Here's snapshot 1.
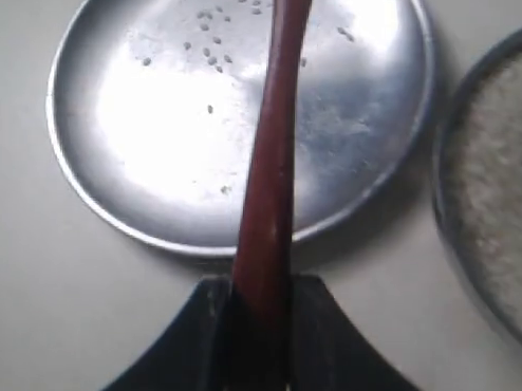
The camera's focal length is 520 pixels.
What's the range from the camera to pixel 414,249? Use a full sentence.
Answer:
Seen from the camera, pixel 414,249 lies at a depth of 23 cm.
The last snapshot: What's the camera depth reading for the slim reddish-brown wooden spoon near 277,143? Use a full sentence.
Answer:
Relative to the camera, the slim reddish-brown wooden spoon near 277,143 sits at a depth of 11 cm.
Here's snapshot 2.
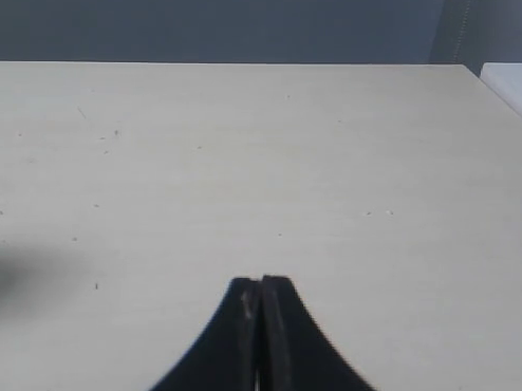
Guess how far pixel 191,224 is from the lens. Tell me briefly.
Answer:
Along the camera's viewing axis, pixel 191,224 is 41 cm out.
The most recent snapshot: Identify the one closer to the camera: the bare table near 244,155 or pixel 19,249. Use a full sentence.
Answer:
Comparing how far the bare table near 244,155 and pixel 19,249 are from the camera, the nearer is pixel 19,249.
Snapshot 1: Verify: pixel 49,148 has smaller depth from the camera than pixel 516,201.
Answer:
No.
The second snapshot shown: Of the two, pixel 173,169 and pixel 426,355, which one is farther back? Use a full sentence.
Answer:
Comparing pixel 173,169 with pixel 426,355, the object at greater depth is pixel 173,169.
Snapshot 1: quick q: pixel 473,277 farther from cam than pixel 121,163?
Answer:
No.
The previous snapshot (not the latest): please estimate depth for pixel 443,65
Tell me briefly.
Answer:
The camera is separated from pixel 443,65 by 26 cm.
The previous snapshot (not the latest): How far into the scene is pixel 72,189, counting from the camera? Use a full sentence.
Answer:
The estimated depth of pixel 72,189 from the camera is 27 cm.
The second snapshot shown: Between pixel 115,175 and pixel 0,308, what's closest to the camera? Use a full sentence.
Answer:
Between pixel 115,175 and pixel 0,308, the one closer to the camera is pixel 0,308.
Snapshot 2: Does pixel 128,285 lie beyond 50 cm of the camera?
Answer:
No.
